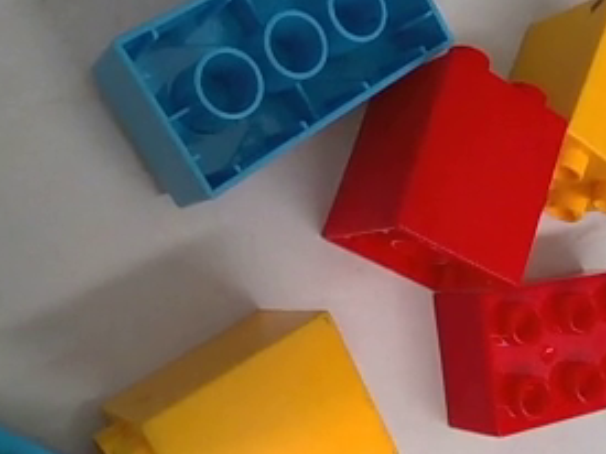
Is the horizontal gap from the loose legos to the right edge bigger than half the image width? no
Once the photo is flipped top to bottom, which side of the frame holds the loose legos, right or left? right
